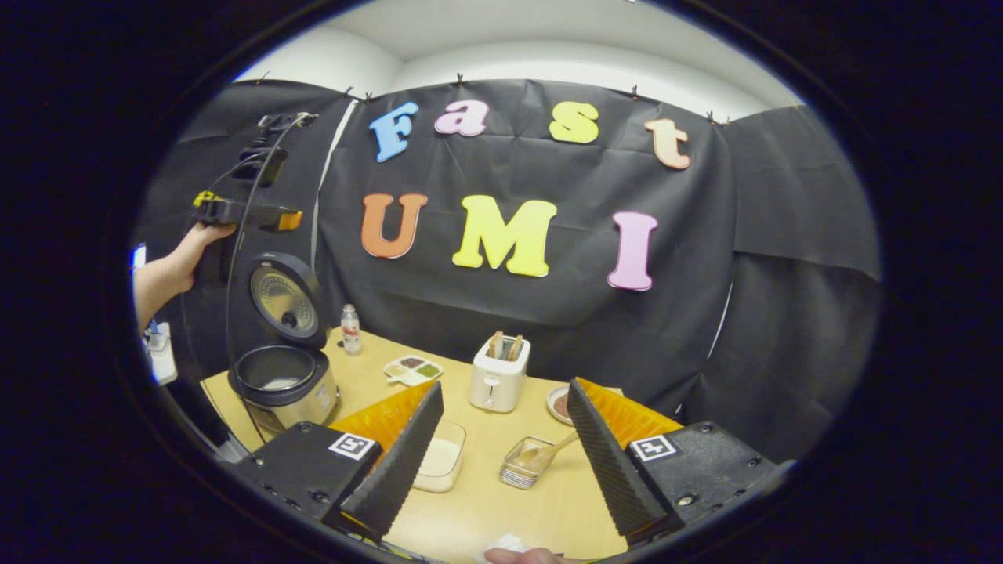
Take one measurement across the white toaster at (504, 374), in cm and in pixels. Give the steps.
Real size ~ 12.9 cm
Edges: (472, 368), (524, 378)
Size in the image = sqrt((524 - 472)**2 + (378 - 368)**2) = 53 px
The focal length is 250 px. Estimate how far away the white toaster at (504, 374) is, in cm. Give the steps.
Distance from the camera = focal length * real size / size in the image = 250 * 12.9 / 53 = 60.8 cm
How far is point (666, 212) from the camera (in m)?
0.757
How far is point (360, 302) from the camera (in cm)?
96.8
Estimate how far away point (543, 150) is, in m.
0.830
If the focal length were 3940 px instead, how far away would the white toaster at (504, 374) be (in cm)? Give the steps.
Distance from the camera = focal length * real size / size in the image = 3940 * 12.9 / 53 = 959.0 cm
